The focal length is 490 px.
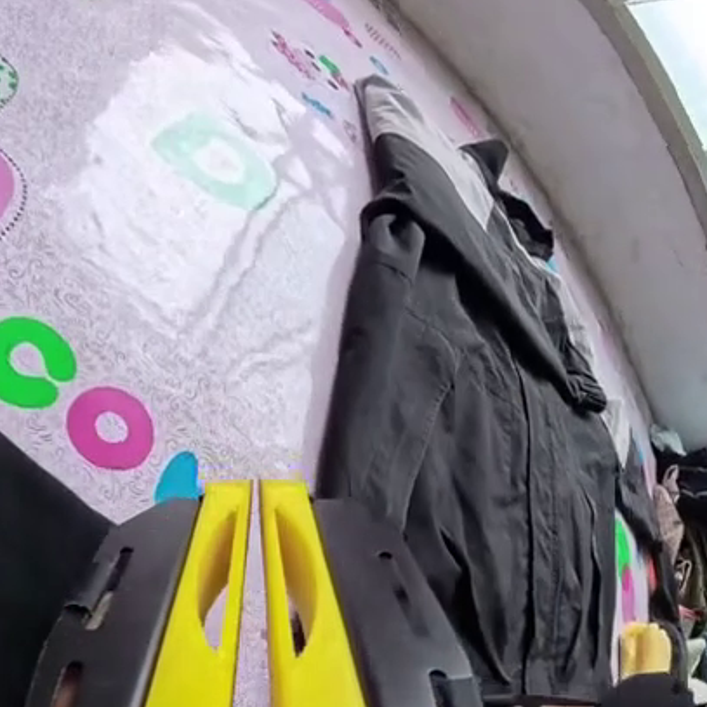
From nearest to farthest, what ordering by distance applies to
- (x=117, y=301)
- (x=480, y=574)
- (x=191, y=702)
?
(x=191, y=702)
(x=117, y=301)
(x=480, y=574)

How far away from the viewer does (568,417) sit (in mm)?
690

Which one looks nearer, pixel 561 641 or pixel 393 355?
pixel 393 355

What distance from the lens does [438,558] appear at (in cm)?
31.3

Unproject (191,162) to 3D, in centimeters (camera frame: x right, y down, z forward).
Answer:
(-9.8, -13.0, 30.5)

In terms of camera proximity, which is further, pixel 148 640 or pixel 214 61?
pixel 214 61

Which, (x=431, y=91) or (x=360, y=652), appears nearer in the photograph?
(x=360, y=652)

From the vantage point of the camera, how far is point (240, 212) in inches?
12.46

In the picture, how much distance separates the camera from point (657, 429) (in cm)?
160.8

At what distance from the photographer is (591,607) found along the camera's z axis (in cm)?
57.0

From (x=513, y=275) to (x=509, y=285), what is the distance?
3.7 centimetres

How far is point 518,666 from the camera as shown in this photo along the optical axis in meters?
0.370

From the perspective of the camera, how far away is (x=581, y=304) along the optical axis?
117.8 cm

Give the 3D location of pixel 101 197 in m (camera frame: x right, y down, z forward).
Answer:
(-0.129, -0.091, 0.240)

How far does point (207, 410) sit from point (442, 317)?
10.56 inches

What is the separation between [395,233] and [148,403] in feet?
0.936

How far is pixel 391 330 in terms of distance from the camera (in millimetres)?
358

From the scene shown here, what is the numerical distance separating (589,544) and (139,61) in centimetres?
70.6

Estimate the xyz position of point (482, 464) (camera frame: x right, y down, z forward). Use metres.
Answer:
(0.113, 0.090, 0.413)

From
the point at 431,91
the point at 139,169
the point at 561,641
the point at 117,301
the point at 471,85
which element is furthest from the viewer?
the point at 471,85

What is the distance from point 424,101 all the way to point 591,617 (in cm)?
84.7

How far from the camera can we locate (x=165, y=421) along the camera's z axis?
0.682 ft

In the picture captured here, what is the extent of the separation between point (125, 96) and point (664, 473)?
175.8 cm
